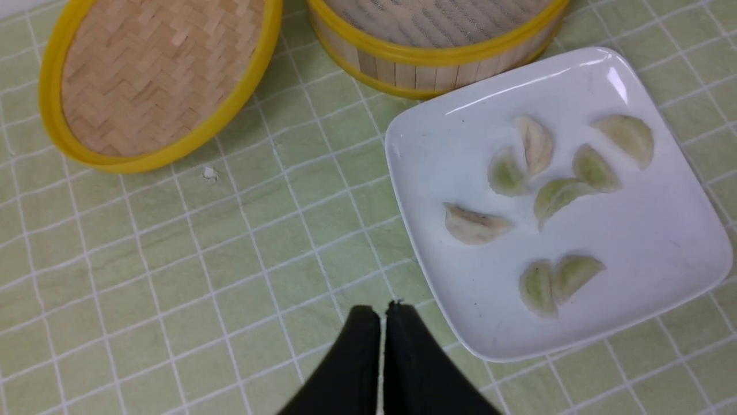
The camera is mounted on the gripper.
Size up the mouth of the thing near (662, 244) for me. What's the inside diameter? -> 26 centimeters
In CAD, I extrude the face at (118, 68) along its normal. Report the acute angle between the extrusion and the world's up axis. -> 6°
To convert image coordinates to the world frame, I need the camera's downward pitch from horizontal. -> 72°
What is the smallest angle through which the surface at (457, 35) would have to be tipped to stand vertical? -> 88°
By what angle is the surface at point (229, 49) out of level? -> 31°
